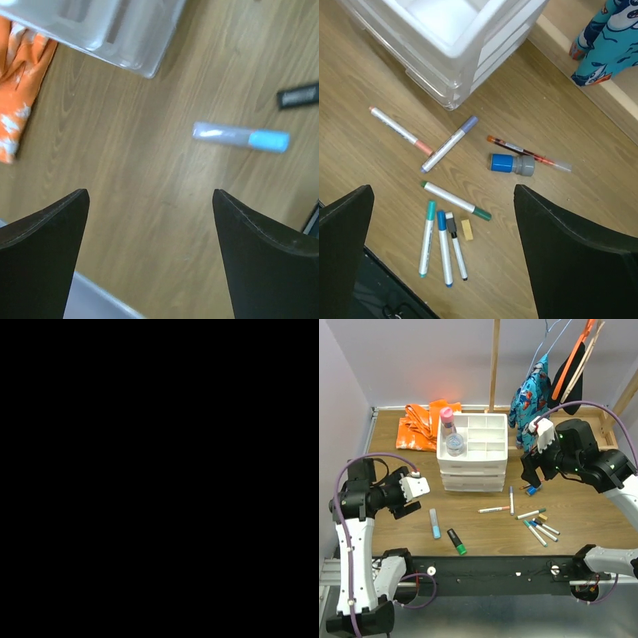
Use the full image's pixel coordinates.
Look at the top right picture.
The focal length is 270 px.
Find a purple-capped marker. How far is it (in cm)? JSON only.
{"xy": [450, 144], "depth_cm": 43.0}
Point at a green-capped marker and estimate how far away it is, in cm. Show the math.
Location: (455, 200)
Endpoints: (421, 182), (491, 218)
Size in pixels = √((491 − 421)² + (218 − 182)²) = 79 px
True size ≈ 12.5 cm
Distance = focal length × true size ÷ size in pixels = 270 × 12.5 ÷ 79 = 42.7 cm
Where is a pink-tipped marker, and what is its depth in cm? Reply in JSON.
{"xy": [400, 130], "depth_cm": 42.9}
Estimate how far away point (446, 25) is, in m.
0.231
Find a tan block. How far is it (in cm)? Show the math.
Location: (466, 228)
Endpoints: (464, 220), (469, 240)
Size in pixels = √((469 − 464)² + (240 − 220)²) = 21 px
True size ≈ 3.2 cm
Distance = focal length × true size ÷ size in pixels = 270 × 3.2 ÷ 21 = 41.1 cm
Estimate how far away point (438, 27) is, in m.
0.231
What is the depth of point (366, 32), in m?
0.438
